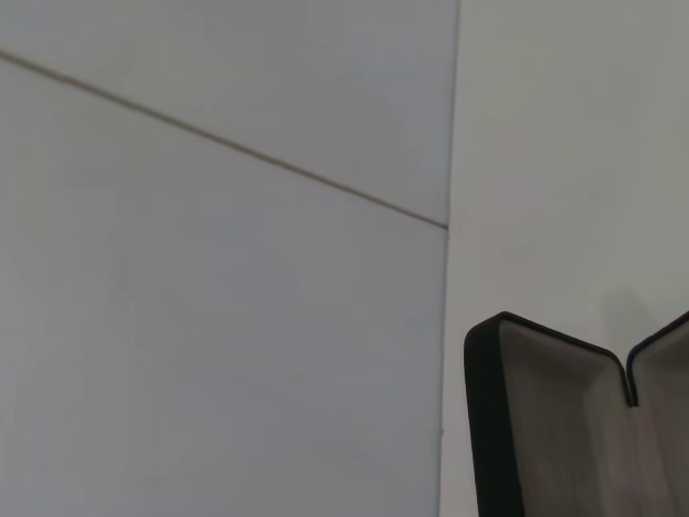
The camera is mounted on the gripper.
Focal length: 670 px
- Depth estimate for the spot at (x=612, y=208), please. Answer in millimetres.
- About 339 millimetres.
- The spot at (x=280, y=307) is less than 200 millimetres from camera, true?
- Nope.
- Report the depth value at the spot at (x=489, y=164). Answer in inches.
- About 18.0 inches.
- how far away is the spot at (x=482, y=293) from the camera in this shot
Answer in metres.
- About 0.414 metres.
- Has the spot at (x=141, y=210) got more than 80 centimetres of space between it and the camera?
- Nope.
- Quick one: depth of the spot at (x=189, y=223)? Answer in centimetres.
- About 37.1 centimetres.
